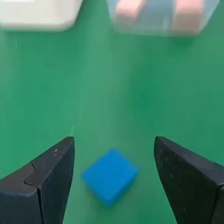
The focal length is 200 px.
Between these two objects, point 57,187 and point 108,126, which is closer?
point 57,187

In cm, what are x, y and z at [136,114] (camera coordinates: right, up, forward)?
(2.5, -0.2, 21.0)

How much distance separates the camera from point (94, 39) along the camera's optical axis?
27.2cm

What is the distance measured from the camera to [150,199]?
16.7 cm

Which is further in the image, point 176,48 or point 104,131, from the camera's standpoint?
point 176,48

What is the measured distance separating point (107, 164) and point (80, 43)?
0.176 meters

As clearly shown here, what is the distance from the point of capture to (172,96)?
0.719ft

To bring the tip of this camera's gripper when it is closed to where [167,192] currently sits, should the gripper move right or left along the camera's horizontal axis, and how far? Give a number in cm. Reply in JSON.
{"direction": "right", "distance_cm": 2.4}

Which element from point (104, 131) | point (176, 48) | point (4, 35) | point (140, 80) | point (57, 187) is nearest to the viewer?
point (57, 187)

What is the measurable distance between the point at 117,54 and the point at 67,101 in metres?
0.089

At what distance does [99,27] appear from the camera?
286 mm

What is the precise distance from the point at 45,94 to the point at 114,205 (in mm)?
139

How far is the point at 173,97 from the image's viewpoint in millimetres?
218

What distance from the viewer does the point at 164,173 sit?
95mm

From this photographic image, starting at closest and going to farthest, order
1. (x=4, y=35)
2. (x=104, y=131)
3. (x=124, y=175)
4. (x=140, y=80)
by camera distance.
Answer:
1. (x=124, y=175)
2. (x=104, y=131)
3. (x=140, y=80)
4. (x=4, y=35)

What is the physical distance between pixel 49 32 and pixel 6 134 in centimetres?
16.3

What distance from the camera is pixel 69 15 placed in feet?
0.896

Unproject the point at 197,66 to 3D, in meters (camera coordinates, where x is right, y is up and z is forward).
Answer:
(0.098, 0.053, 0.240)

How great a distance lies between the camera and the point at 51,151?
0.279ft

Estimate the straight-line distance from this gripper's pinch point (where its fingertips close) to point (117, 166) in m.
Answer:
0.060

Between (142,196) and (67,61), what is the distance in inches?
7.07

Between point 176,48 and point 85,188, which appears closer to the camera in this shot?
point 85,188

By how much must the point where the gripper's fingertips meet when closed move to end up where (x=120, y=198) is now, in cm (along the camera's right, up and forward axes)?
(0.6, -5.2, 5.8)

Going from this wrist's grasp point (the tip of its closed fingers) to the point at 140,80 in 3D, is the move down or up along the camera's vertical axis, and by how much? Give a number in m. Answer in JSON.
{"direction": "up", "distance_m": 0.056}

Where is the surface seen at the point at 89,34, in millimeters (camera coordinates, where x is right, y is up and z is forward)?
(-31, 109, 279)

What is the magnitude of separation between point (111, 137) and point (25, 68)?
0.147m

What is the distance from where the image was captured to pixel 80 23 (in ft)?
0.961
